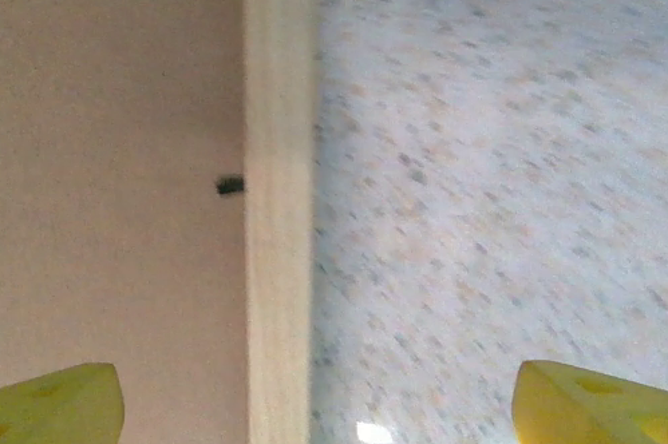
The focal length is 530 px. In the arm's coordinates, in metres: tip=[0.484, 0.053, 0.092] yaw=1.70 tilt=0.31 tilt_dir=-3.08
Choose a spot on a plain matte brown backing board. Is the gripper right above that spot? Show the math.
Plain matte brown backing board: pixel (60, 115)
Where the gripper would land: (309, 268)
Gap right in the image ≈ -0.075 m
Gap up in the image ≈ 0.049 m
Image right, in the arm's axes = (cos(yaw), sin(yaw)) = (cos(1.70), sin(1.70)) = (-0.129, 0.992)
Image up, in the arm's axes = (-sin(yaw), cos(yaw)) = (-0.992, -0.129)
Move = gap right × image right + gap up × image up = -0.075 × (-0.129, 0.992) + 0.049 × (-0.992, -0.129) = (-0.039, -0.081) m
New position = tip + move = (0.484, 0.053) + (-0.039, -0.081) = (0.445, -0.028) m
Distance to move = √((-0.039)² + (-0.081)²) = 0.090 m
Lined up (within 0.02 m)? 0.090 ≥ 0.02, so no
